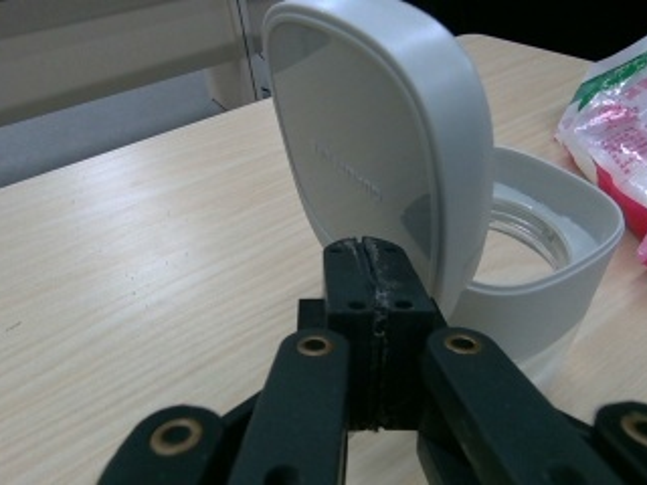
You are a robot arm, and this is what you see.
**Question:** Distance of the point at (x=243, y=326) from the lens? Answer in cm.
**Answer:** around 25.4 cm

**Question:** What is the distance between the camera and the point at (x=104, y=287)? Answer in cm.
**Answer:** around 28.8 cm

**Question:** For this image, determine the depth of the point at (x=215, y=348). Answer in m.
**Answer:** around 0.244 m

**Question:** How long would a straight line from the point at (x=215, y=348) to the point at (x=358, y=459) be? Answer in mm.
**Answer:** around 99 mm

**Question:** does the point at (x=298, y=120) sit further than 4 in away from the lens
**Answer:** yes

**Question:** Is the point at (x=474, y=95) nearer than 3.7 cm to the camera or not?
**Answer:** no

